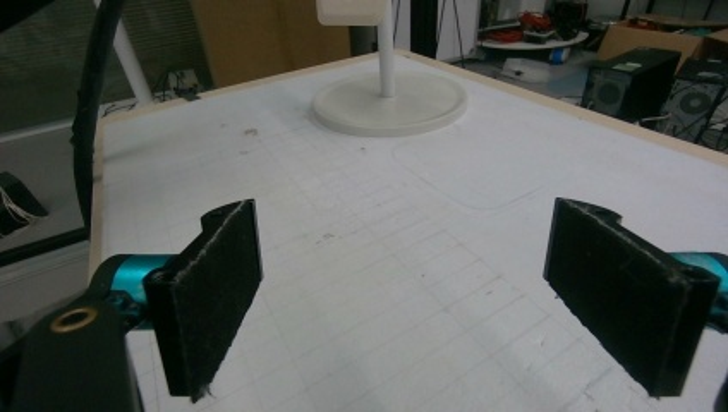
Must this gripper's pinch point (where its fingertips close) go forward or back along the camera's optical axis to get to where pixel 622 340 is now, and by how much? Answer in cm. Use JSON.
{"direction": "back", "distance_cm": 3.8}

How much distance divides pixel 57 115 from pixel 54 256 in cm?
141.3

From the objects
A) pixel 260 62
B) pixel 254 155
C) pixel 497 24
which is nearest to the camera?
pixel 254 155

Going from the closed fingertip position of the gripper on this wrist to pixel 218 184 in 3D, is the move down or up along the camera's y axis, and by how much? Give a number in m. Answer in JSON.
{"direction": "up", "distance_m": 0.027}

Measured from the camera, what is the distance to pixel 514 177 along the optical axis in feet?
1.136

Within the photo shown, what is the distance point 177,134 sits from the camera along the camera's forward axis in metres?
0.481

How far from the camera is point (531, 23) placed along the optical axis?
266.1cm

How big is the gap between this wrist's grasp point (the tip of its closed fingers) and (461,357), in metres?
0.130

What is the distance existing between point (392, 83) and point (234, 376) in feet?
1.309

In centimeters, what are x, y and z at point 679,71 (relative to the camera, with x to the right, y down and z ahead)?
(120.6, -51.3, 141.7)

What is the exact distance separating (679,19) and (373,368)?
3167mm

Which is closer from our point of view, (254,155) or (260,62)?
(254,155)

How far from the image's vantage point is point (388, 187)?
1.139 ft

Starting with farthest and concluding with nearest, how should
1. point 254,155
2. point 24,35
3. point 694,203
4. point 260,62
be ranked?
point 24,35
point 260,62
point 254,155
point 694,203

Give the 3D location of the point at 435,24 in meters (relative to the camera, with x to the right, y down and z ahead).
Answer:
(0.280, -0.707, 1.456)

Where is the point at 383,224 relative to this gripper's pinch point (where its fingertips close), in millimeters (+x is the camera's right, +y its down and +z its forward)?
(7, 9, 192)

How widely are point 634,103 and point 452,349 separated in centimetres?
169.7

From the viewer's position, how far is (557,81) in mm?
2375

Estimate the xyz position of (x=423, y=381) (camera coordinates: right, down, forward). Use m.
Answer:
(0.031, 0.093, 0.197)

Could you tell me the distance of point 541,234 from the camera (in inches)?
11.07

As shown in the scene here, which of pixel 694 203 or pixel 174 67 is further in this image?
pixel 174 67

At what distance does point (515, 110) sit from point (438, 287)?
31.3 cm

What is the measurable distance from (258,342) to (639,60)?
185.0cm

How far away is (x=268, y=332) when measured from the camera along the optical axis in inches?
8.99

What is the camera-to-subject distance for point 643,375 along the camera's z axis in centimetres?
6.9

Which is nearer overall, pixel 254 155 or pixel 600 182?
pixel 600 182

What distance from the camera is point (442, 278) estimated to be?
0.253 metres
